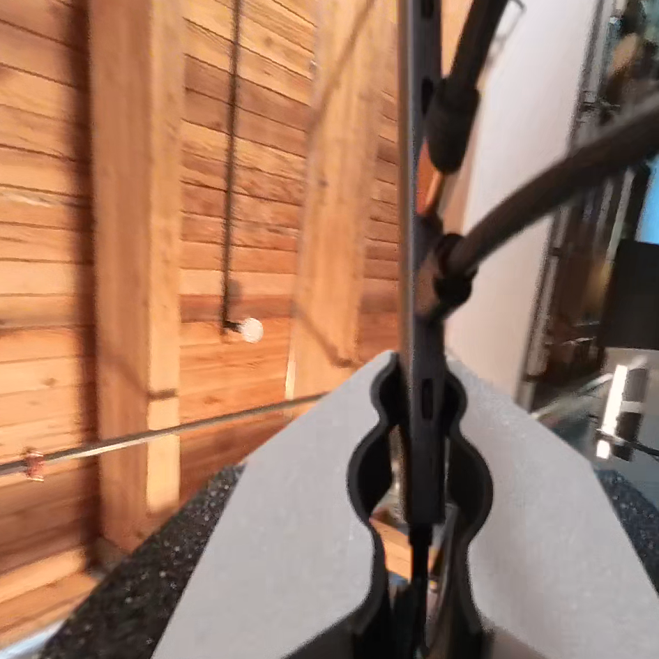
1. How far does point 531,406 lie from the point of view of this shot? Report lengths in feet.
13.4 feet
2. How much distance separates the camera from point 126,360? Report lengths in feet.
8.3 feet
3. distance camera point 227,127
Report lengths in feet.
9.8 feet
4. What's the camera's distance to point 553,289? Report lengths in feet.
13.0 feet
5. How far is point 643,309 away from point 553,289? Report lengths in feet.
8.6 feet
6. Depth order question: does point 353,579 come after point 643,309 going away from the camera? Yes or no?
No
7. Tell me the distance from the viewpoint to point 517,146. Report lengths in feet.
13.0 feet
